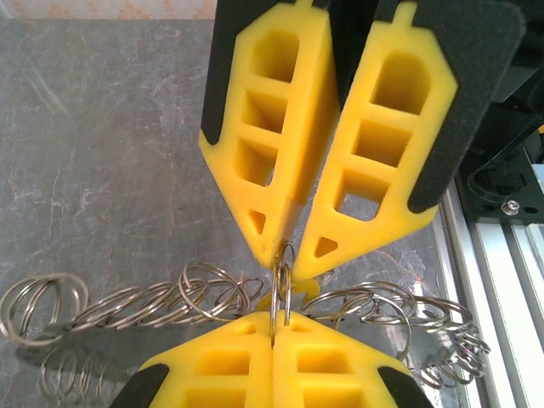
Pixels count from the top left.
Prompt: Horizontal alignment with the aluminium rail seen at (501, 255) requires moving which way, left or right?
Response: right

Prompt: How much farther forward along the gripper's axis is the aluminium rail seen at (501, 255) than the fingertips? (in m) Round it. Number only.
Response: 0.17

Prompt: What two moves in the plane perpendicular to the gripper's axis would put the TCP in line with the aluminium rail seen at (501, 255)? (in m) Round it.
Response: 0.19 right; 0.09 down

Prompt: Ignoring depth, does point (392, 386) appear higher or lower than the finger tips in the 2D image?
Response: lower

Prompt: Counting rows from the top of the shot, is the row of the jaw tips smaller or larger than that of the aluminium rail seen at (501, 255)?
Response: larger

